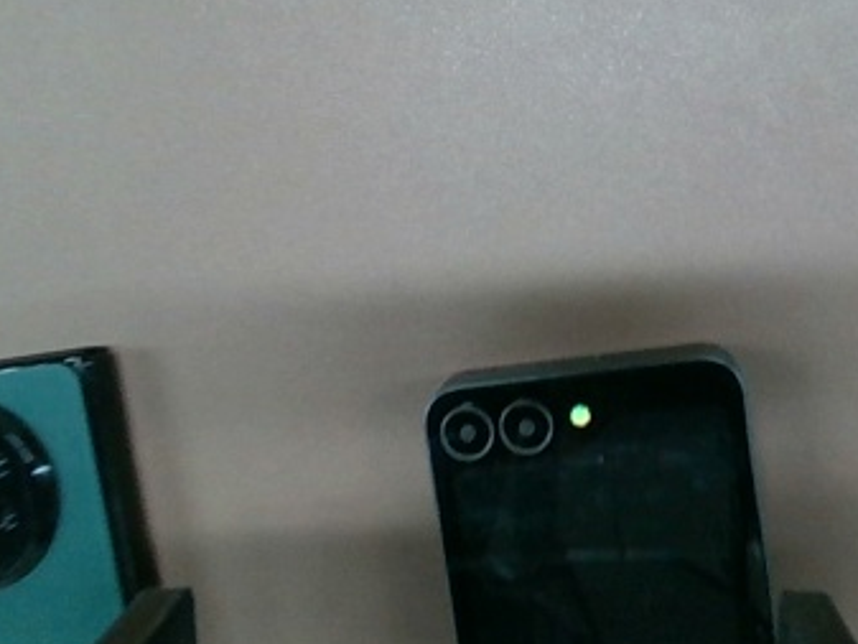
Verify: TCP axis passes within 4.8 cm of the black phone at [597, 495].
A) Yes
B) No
A
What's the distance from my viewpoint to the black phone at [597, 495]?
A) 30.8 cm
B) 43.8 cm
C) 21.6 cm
C
